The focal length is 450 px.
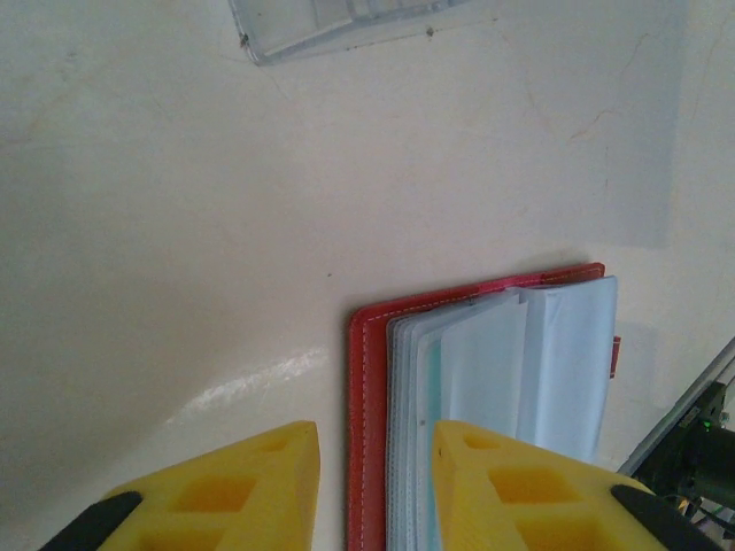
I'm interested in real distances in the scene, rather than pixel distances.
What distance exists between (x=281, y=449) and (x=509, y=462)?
0.038 metres

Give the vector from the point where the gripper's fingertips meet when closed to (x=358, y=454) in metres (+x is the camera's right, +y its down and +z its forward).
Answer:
(-0.004, 0.019, 0.041)

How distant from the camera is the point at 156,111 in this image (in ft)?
0.297

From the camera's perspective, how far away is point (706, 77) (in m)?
0.304

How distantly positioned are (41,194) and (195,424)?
0.058 m

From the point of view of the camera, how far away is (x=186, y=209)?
0.318 feet

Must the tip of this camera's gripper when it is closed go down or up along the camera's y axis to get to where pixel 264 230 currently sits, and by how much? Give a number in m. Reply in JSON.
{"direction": "up", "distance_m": 0.046}

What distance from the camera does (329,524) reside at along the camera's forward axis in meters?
0.138

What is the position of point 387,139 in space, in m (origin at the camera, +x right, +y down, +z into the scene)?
(0.006, -0.039, 0.131)

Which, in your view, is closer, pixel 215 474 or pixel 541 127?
pixel 215 474

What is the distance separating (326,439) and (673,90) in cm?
28.8

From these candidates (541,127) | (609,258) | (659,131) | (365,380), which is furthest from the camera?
(659,131)

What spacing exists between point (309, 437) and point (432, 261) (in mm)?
82

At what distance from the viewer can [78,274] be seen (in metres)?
0.086

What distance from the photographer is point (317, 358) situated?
12.6 cm

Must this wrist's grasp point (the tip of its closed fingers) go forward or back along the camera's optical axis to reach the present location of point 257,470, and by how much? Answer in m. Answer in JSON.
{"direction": "back", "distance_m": 0.023}

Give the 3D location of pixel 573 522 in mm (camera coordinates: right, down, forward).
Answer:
(26, 32, 57)

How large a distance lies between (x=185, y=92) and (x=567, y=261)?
182mm

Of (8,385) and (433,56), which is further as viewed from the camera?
(433,56)

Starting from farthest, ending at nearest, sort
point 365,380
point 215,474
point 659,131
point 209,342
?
point 659,131
point 365,380
point 209,342
point 215,474

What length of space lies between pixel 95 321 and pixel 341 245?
62 mm

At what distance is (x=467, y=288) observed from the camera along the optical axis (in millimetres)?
161

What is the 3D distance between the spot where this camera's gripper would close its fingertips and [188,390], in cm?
4.5

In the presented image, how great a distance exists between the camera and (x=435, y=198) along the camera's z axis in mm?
147

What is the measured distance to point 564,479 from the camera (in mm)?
66

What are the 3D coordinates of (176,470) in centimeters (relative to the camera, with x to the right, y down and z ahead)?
(-3.0, 3.1, 7.0)

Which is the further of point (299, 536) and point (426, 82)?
point (426, 82)
